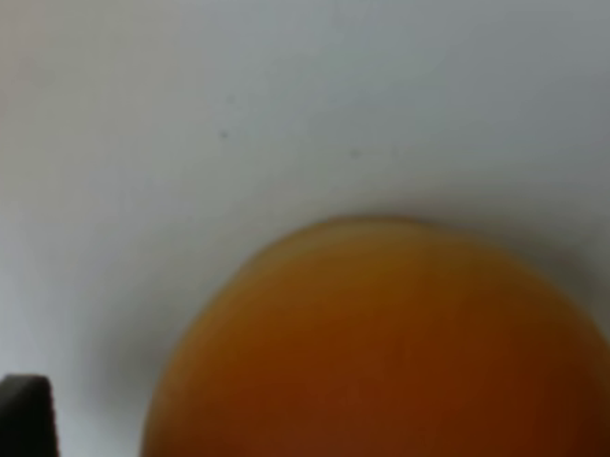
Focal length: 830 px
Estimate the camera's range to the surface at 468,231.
14.3 centimeters
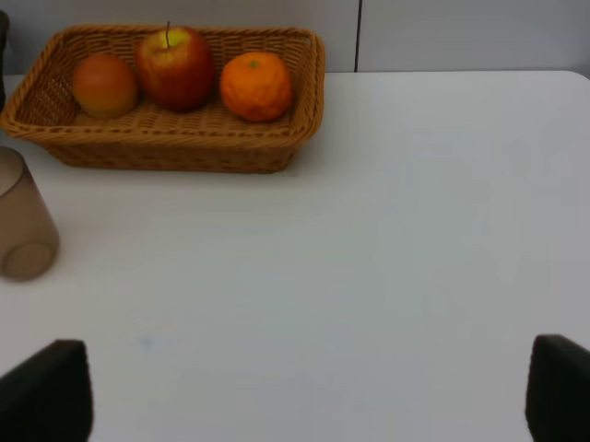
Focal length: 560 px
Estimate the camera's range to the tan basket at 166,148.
52.4 centimeters
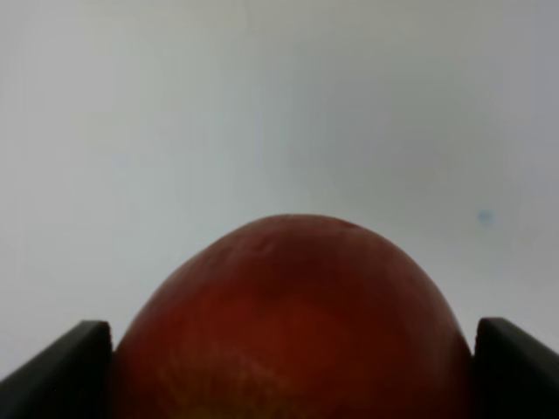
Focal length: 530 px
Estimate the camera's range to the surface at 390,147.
23.8 centimeters
